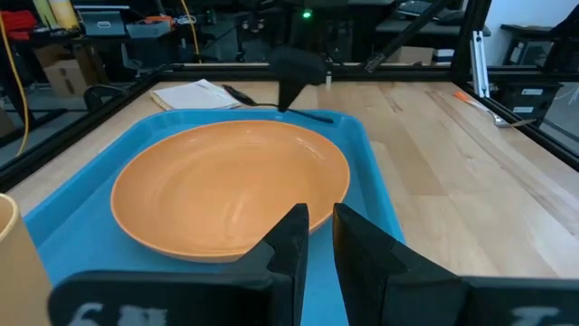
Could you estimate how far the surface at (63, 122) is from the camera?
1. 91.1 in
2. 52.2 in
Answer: 1
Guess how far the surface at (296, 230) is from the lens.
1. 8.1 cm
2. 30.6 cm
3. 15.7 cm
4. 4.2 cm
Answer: 1
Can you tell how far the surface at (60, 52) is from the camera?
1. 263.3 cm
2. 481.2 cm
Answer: 1
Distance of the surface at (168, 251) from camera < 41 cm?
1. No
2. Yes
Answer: 2
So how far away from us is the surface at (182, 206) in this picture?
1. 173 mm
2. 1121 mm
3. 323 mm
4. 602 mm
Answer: 3
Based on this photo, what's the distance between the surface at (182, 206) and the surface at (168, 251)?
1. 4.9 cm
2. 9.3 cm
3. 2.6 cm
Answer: 2
